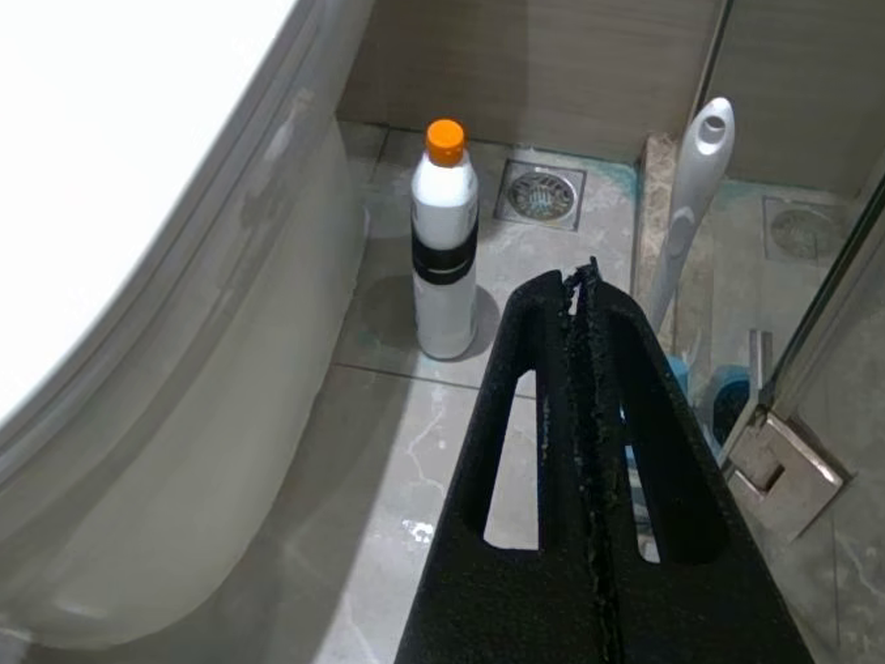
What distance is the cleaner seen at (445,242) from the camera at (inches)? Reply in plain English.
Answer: From the viewpoint of this photo, the cleaner seen at (445,242) is 29.2 inches away.
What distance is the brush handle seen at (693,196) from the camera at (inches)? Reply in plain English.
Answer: From the viewpoint of this photo, the brush handle seen at (693,196) is 19.4 inches away.
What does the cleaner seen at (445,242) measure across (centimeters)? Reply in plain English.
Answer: Measured across, the cleaner seen at (445,242) comes to 5.9 centimeters.
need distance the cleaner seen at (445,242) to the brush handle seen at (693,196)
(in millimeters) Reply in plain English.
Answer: Going straight from the cleaner seen at (445,242) to the brush handle seen at (693,196) covers 294 millimeters.
